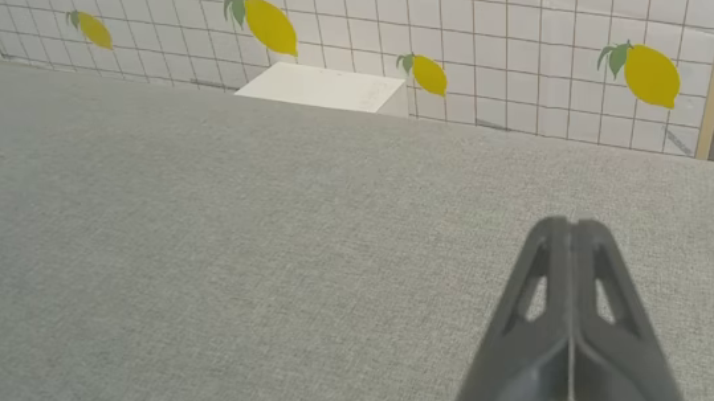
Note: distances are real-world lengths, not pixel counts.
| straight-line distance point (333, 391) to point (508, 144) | 22.4 cm. |
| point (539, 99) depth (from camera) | 94.5 cm. |
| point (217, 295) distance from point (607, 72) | 70.8 cm. |
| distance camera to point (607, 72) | 87.1 cm. |
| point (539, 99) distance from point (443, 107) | 15.3 cm. |
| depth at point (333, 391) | 28.1 cm. |
